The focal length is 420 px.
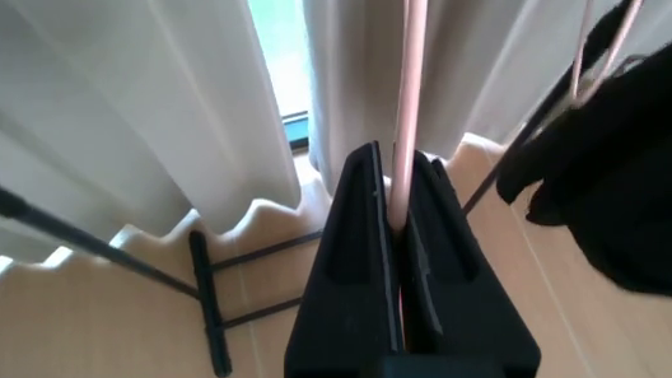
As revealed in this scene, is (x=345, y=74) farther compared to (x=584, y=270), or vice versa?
(x=584, y=270)

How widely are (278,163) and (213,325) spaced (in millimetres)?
490

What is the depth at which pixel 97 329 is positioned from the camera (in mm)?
1152

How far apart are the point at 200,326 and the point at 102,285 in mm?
306

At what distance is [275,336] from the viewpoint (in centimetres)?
113.4

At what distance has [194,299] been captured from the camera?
117.6 centimetres

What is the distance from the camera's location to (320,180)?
51.35 inches

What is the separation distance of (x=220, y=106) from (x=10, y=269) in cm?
93.0

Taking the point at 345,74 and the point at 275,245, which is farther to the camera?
the point at 275,245

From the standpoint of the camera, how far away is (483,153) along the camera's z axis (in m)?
1.326

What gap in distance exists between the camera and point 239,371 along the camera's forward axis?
1106mm

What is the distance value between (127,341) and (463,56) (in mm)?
1101

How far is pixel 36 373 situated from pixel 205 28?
3.494ft

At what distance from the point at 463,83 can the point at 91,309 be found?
1.136 metres

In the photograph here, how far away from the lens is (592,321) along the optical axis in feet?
3.742

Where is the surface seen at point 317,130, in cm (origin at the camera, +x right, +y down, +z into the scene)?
(-4.0, -12.8, 90.7)

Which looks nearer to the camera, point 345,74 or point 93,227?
point 345,74

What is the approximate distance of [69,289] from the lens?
1191 millimetres

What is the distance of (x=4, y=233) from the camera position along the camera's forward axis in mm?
1004

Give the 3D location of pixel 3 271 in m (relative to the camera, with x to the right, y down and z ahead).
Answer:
(-0.943, 0.234, 1.220)

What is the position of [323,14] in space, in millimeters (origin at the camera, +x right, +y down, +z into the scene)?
(-17, -245, 576)
